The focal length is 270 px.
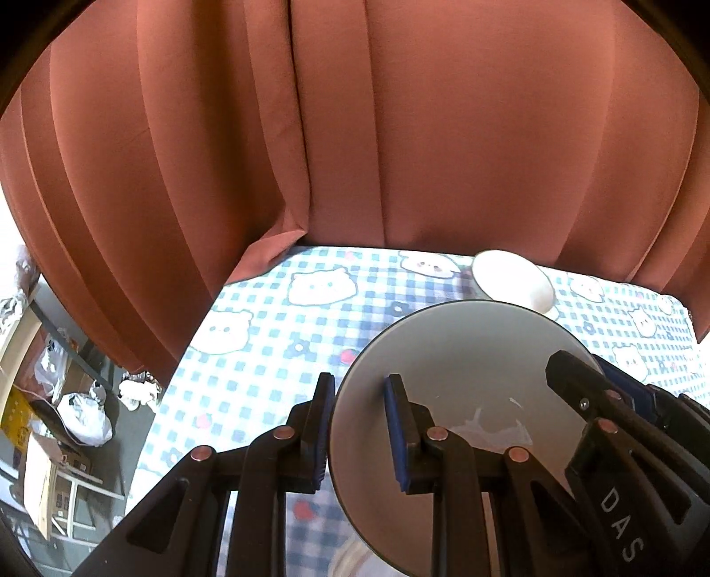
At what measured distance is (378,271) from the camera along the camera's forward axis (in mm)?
429

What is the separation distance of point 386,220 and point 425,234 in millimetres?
70

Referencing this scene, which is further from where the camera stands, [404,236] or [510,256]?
[404,236]

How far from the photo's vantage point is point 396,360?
4.42 inches

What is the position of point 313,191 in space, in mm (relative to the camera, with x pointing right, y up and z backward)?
(-66, 176, -373)

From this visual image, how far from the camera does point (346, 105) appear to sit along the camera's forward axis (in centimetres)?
26.8

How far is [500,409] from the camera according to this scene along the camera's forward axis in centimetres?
12.6

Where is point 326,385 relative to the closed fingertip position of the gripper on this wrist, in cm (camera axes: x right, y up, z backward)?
(-1.2, 0.6, 2.8)

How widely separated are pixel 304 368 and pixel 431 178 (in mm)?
315

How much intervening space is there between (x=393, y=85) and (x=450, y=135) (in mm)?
102

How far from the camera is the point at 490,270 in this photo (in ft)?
1.166

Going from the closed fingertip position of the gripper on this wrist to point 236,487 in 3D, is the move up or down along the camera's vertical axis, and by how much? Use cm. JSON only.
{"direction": "down", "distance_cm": 1.9}

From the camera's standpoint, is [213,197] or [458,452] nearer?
[458,452]

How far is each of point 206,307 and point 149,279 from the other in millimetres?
154

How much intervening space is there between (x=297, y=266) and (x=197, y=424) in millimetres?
289

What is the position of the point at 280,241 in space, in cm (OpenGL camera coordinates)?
(-12.1, 10.8, -40.5)

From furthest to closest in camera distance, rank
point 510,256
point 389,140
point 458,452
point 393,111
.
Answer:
point 510,256 > point 389,140 > point 393,111 > point 458,452

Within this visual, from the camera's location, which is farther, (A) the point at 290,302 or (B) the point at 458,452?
(A) the point at 290,302

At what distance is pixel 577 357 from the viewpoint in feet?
0.316

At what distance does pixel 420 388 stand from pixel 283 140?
0.328 metres

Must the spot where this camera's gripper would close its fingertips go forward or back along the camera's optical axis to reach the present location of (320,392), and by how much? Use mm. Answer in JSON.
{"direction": "back", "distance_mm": 32}

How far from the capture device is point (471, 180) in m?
0.346

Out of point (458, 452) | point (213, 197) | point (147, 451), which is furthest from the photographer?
point (213, 197)

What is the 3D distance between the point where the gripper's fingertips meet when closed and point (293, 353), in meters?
0.214

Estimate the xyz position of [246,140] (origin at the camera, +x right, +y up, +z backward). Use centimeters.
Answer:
(-18.1, 27.8, -35.5)

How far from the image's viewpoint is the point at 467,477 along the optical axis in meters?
0.056

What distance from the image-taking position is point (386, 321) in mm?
361
